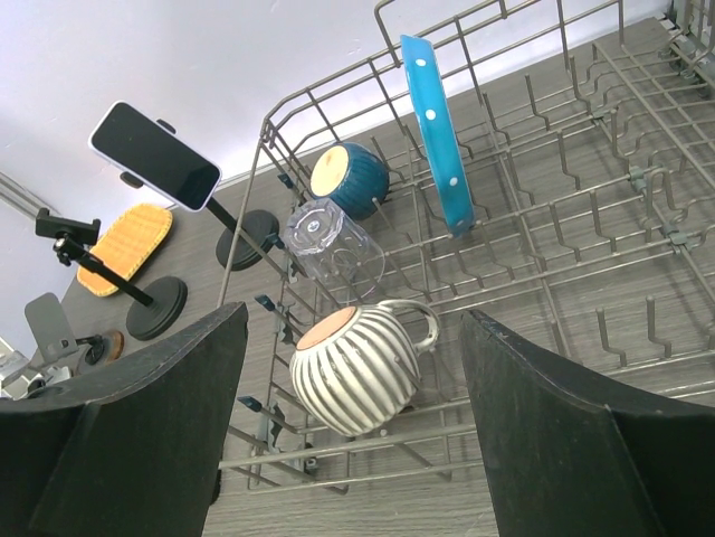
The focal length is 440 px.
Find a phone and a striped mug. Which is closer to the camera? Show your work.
Phone: pixel (127, 139), depth ~ 51.7 cm
Striped mug: pixel (353, 364), depth ~ 30.8 cm
Compare the depths: 30.8 < 51.7
Answer: striped mug
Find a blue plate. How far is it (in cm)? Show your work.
Position in the image: (418, 53)
Endpoints: (412, 36), (463, 231)
Size in pixels = sqrt((463 - 412)**2 + (231 - 36)**2) = 202 px
Physical size ~ 17.4 cm
Depth = focal length * physical size / size in pixels = 440 * 17.4 / 202 = 37.9 cm
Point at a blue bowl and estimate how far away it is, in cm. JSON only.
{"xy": [349, 176], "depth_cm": 46.8}
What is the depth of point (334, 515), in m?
0.387
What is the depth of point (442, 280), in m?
0.470
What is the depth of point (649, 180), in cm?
40.6
